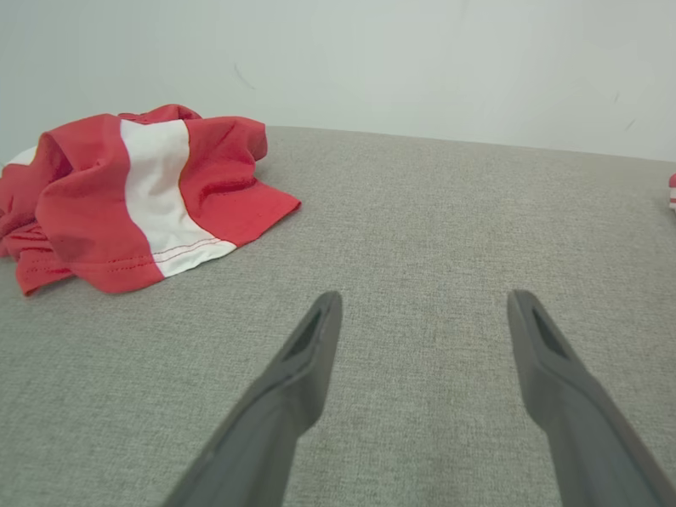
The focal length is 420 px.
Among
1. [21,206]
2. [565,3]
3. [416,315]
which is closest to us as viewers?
[416,315]

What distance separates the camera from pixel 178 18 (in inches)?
25.43

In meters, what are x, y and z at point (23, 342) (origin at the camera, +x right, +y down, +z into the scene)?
(-0.166, 0.048, 0.241)

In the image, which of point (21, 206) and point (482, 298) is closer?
point (482, 298)

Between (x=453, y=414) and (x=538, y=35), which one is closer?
(x=453, y=414)

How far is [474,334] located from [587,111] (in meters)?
0.54

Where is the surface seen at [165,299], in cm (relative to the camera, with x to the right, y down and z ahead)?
(-9.7, 2.7, 25.2)

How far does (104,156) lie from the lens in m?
0.28

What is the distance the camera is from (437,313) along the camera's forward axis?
0.22 meters

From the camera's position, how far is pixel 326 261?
264 mm

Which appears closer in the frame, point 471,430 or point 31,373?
point 471,430

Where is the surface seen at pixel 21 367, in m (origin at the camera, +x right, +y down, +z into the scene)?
(-0.158, 0.058, 0.226)

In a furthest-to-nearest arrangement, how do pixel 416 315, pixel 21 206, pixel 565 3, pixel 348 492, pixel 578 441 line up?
pixel 565 3 → pixel 21 206 → pixel 416 315 → pixel 348 492 → pixel 578 441

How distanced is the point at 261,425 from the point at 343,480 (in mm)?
111

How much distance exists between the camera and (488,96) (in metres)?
0.59

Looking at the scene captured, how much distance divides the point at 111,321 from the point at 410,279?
16.7cm

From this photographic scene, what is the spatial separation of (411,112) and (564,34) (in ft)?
0.78

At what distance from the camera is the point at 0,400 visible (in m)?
0.21

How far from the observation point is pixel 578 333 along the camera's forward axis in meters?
0.20

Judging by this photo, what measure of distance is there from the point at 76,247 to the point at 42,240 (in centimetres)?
4.5

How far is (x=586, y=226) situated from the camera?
0.899 feet

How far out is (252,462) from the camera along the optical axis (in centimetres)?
6.7

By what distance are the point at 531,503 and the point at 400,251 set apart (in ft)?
0.53
